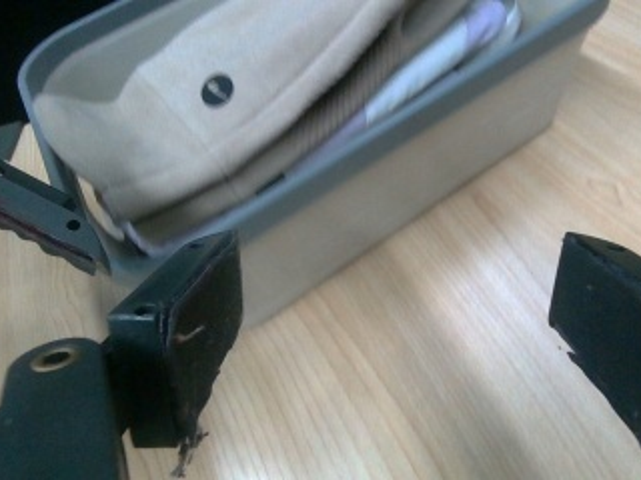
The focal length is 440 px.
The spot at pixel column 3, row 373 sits 25.1 cm from the camera.
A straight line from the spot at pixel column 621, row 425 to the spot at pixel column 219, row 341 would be 17.5 cm long.
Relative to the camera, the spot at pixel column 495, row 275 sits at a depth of 21.4 cm.
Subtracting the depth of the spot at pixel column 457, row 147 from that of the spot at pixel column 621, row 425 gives -4.0 cm.
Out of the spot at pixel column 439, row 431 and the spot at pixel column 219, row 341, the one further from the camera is the spot at pixel column 439, row 431.
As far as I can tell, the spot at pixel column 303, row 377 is 21.1 cm from the camera.
